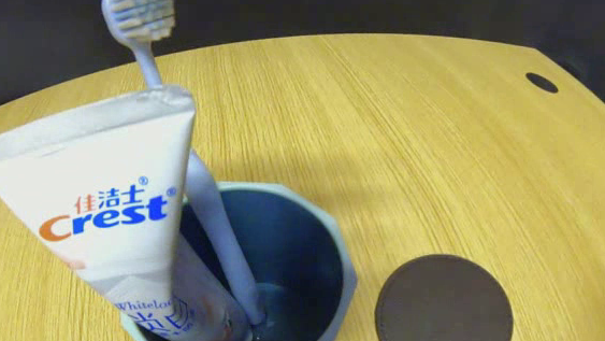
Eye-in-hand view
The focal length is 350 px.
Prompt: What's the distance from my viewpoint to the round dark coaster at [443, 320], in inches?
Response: around 8.1 inches

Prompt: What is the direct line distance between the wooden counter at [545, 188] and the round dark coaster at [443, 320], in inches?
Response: around 8.5 inches

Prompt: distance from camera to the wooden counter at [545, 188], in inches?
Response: around 12.0 inches

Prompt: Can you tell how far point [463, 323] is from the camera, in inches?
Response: around 8.0 inches

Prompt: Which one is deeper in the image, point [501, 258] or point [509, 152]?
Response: point [509, 152]

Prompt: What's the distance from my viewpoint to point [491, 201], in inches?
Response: around 11.3 inches

